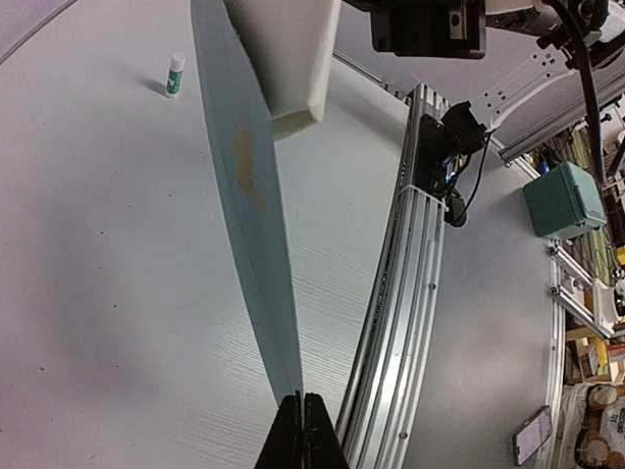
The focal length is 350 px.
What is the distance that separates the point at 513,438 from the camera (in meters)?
0.53

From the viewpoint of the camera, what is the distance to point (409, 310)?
1.695 feet

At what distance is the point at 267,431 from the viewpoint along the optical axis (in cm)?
37.8

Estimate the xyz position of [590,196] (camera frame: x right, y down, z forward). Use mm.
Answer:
(717, -96, 694)

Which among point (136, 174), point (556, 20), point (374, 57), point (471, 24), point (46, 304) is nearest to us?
point (471, 24)

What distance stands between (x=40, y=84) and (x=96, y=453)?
0.51 m

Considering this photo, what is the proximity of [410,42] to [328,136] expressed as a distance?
41.2 cm

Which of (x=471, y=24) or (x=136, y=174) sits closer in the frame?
(x=471, y=24)

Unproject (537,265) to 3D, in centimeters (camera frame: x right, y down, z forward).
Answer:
(56.3, 7.9, 74.3)

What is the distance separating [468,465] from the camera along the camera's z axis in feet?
1.55

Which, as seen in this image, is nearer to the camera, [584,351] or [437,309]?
[437,309]

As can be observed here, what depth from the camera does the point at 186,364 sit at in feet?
1.20

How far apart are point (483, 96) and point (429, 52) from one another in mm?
421

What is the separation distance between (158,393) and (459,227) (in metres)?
0.58

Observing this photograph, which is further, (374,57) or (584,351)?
(584,351)

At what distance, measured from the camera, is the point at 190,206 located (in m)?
0.43

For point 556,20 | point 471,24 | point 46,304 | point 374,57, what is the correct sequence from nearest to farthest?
point 471,24, point 556,20, point 46,304, point 374,57

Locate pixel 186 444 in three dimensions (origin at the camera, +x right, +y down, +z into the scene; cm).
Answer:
(-14.4, 24.2, 33.2)

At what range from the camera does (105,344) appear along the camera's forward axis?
0.33 m

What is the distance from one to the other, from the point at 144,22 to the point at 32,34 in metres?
0.21

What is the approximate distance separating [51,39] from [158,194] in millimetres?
366

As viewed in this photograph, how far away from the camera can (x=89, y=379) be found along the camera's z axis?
0.31 meters

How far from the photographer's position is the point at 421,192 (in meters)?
0.61
